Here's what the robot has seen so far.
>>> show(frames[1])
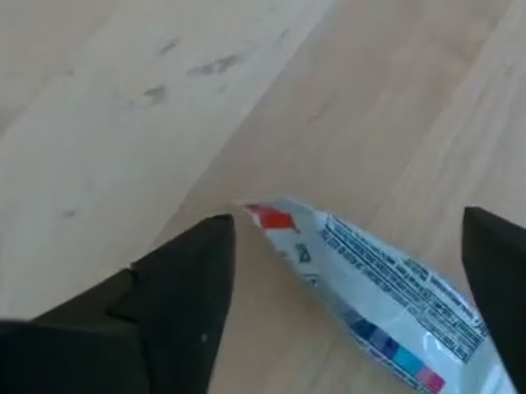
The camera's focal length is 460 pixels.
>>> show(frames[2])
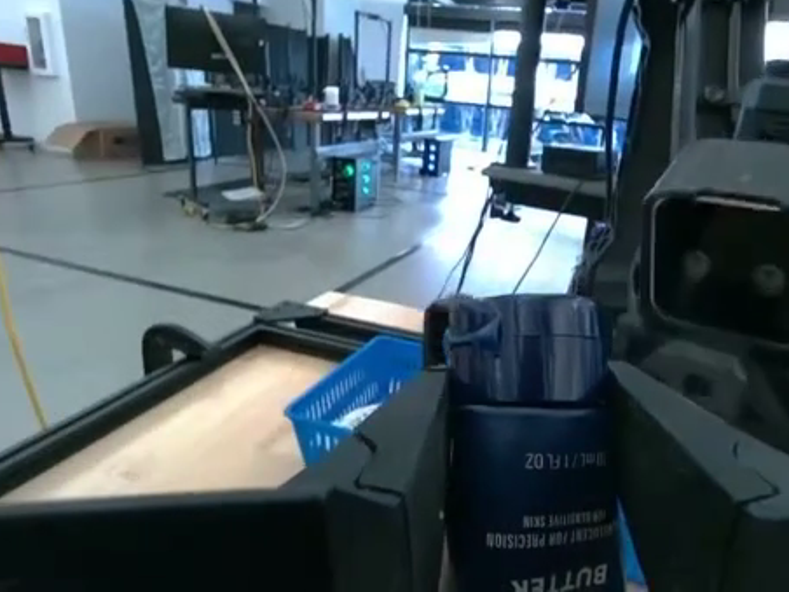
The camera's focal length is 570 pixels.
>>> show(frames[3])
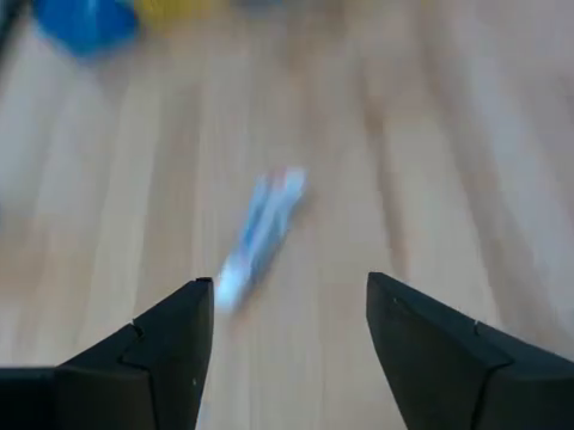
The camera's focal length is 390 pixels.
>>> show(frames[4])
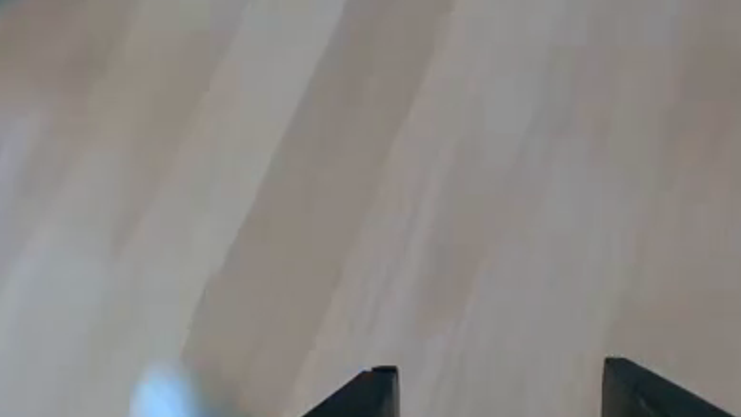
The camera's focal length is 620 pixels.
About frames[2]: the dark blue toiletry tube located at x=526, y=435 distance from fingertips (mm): 19
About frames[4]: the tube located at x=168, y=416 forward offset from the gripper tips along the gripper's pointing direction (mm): 67
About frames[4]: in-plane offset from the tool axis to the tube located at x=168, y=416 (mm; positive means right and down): (-95, 52)
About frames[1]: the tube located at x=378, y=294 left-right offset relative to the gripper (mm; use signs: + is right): 9
